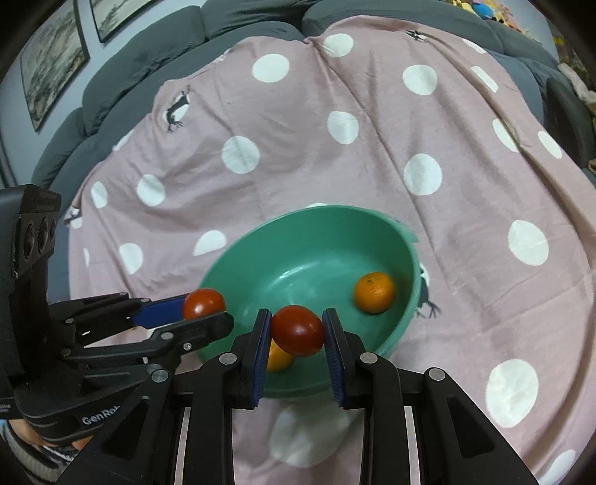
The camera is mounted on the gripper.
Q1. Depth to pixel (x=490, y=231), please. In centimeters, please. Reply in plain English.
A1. Somewhere near 22.0 cm.

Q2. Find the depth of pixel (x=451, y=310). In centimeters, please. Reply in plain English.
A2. About 19.8 cm from the camera.

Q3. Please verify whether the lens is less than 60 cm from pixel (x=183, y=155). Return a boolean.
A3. true

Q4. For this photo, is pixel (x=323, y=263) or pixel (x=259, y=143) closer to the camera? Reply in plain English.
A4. Pixel (x=323, y=263) is in front.

